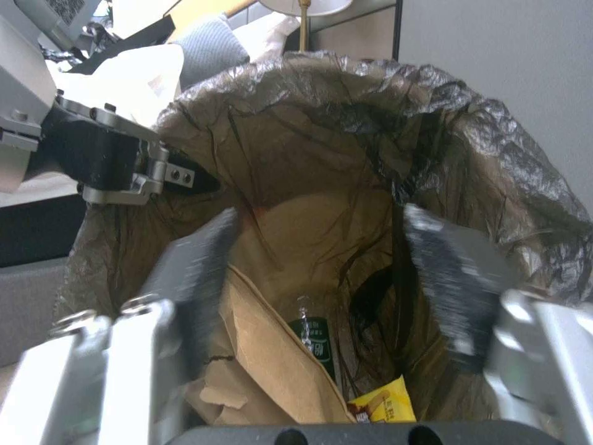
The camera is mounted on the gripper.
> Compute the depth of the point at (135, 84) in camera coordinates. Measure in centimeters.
Relative to the camera, the point at (135, 84) sits at a depth of 85.1 cm.
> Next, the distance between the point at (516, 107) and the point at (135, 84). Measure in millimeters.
The point at (516, 107) and the point at (135, 84) are 979 mm apart.
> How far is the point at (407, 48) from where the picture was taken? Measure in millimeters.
The point at (407, 48) is at a depth of 842 mm.
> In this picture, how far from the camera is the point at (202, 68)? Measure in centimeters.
The camera sees the point at (202, 68) at a depth of 103.5 cm.
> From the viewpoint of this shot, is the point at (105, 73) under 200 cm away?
yes
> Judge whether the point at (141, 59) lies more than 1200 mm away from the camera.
no
